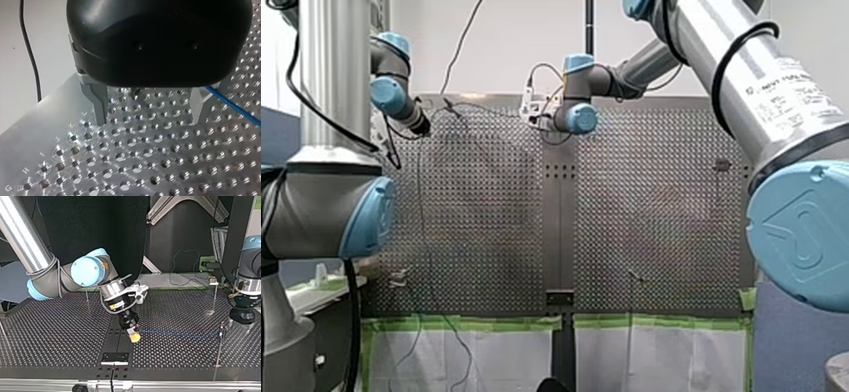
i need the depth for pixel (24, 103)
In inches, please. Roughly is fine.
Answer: 44
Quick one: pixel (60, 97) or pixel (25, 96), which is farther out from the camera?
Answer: pixel (25, 96)
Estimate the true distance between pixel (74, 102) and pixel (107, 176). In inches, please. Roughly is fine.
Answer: 4
